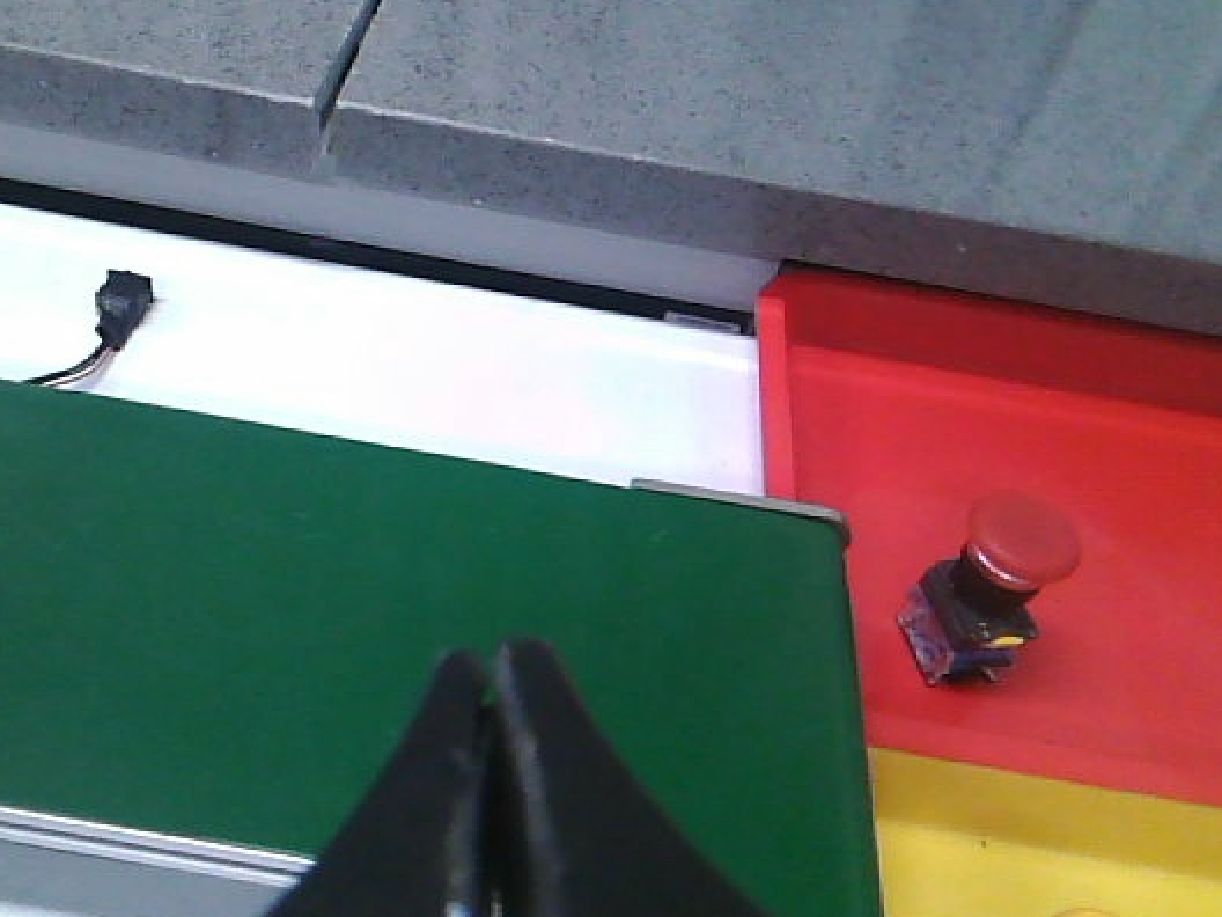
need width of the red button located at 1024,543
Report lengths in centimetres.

I'd put it at 3.6 centimetres.

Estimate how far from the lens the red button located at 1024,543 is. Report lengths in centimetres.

Close to 39.6 centimetres.

